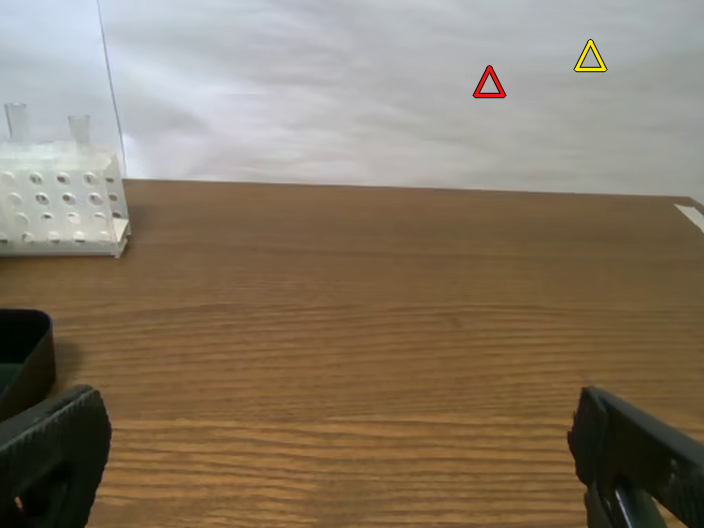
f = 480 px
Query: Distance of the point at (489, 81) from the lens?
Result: Roughly 0.575 metres.
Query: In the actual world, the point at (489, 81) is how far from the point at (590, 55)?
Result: Roughly 0.120 metres.
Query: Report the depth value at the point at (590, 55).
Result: Roughly 0.568 metres.
